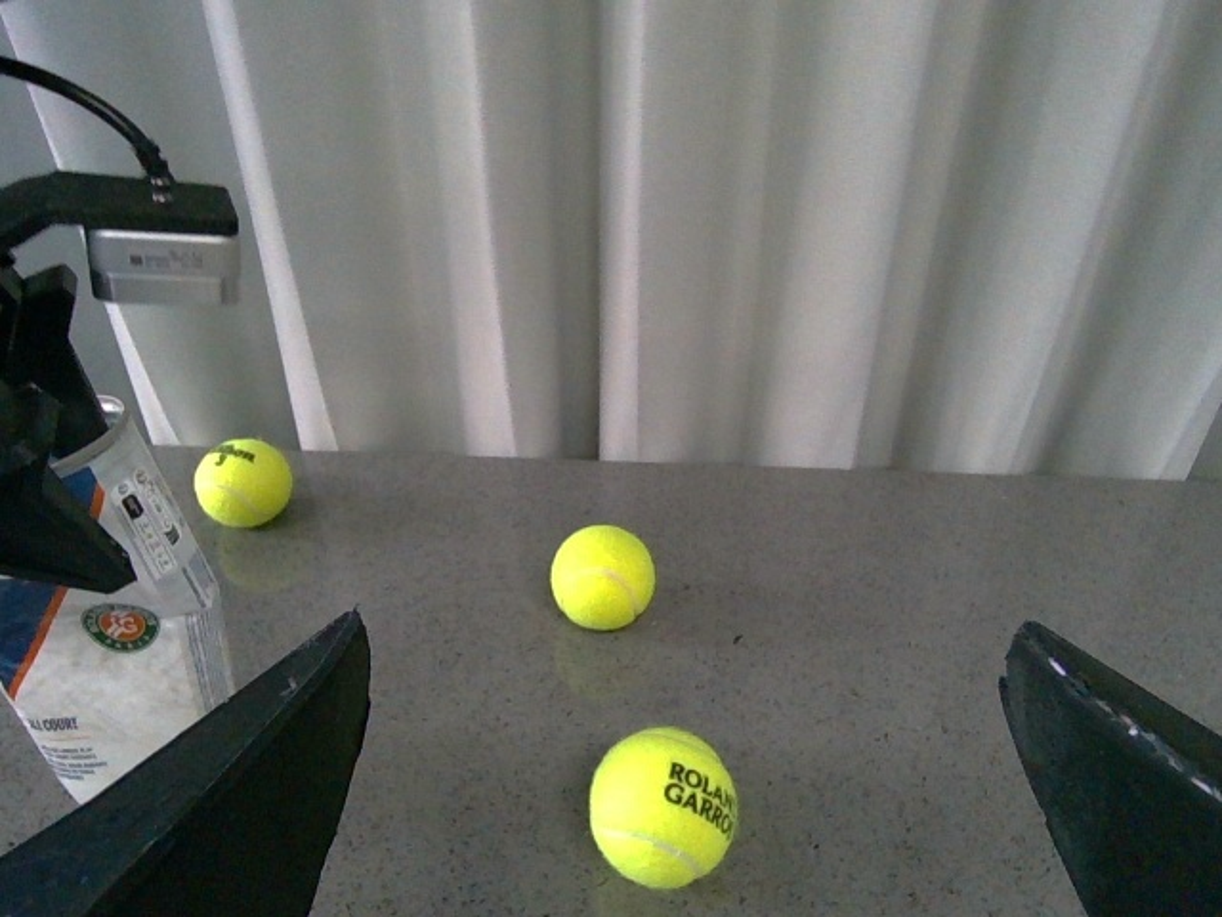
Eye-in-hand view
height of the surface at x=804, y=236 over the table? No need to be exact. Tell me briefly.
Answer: Measured up from the table, the surface at x=804, y=236 is at 21 centimeters.
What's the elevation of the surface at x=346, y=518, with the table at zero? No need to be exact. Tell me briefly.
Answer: The surface at x=346, y=518 is 0 centimeters above the table.
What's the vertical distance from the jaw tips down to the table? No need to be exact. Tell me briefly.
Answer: To bring its tips level with the table, the hand must descend 27 centimeters.
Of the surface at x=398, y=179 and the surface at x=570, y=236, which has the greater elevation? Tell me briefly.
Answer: The one that's higher is the surface at x=398, y=179.
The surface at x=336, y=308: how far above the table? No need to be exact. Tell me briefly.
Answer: Measured up from the table, the surface at x=336, y=308 is at 14 centimeters.
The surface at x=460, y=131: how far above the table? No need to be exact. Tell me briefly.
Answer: Relative to the table, the height of the surface at x=460, y=131 is 28 centimeters.
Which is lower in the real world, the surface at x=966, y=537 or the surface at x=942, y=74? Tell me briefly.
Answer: The one that's lower is the surface at x=966, y=537.
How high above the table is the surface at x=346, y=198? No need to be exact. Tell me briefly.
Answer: The surface at x=346, y=198 is 23 centimeters above the table.
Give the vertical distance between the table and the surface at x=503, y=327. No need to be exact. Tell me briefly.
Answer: Measured up from the table, the surface at x=503, y=327 is at 13 centimeters.
